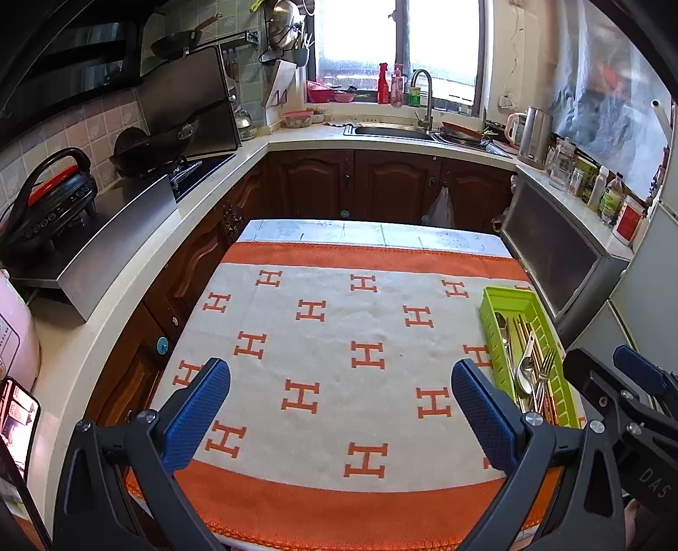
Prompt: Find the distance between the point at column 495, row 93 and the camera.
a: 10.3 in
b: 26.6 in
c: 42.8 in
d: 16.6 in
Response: c

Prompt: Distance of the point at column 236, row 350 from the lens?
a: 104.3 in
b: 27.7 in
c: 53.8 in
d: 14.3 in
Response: d

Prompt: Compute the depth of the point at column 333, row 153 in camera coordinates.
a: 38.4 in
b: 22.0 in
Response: a

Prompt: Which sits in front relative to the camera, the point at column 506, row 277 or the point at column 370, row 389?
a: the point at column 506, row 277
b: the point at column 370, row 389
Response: b

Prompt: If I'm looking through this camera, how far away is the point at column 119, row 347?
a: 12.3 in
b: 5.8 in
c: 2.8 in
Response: a

